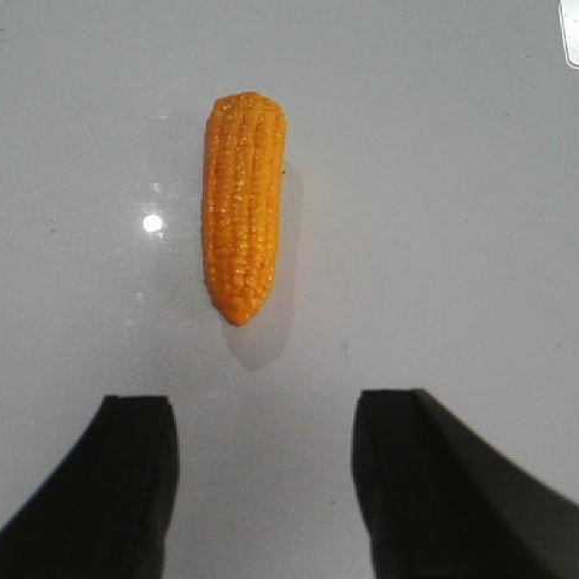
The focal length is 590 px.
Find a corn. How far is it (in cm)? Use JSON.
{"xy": [246, 123], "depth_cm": 32.6}
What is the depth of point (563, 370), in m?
0.305
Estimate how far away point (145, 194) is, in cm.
35.9
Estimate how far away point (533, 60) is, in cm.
39.7
